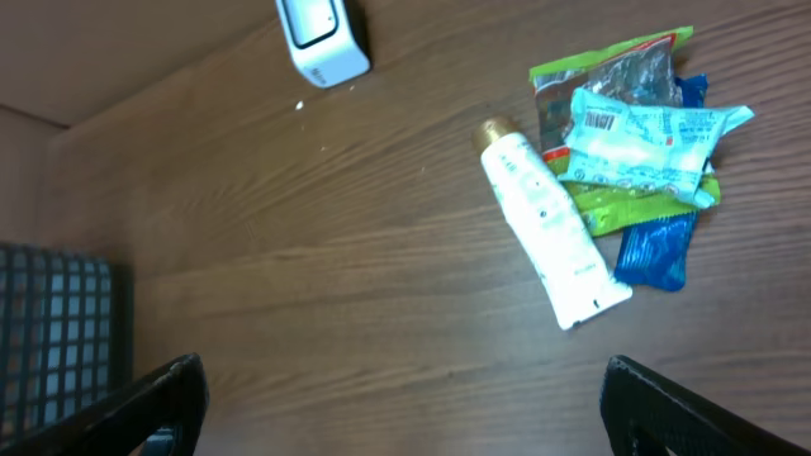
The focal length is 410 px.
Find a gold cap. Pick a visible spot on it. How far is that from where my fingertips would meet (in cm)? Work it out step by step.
Where the fingertips would meet: at (400, 377), depth ≈ 9.5 cm
Gold cap: at (497, 127), depth ≈ 40.9 cm
Ahead = object depth − fingertip depth = 40.9 − 9.5 = 31.4 cm
Right of the fingertips ≈ 9.5 cm
Down from the fingertips ≈ -13.3 cm
Total distance = √(ahead² + right² + down²) = √(31.4² + 9.5² + (-13.3)²) = 35.4 cm
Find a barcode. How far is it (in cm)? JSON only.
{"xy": [601, 120], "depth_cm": 34.1}
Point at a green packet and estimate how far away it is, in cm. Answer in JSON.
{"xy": [615, 208], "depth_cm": 36.8}
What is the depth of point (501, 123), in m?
0.410
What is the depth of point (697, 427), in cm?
6.5
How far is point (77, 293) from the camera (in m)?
0.632
